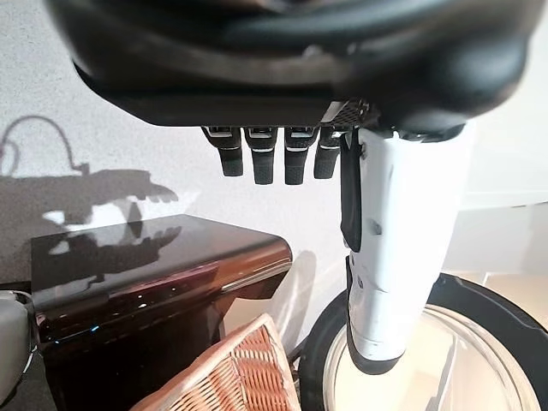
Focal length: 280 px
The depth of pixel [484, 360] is 34.8 centimetres.
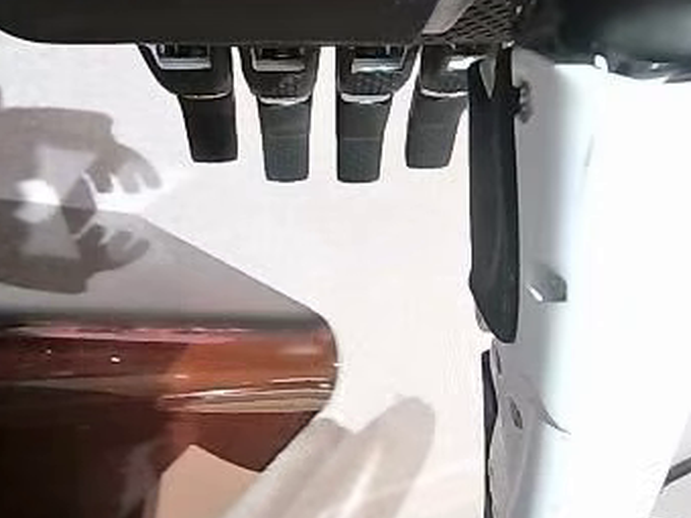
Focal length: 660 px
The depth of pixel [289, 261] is 76.2 centimetres.
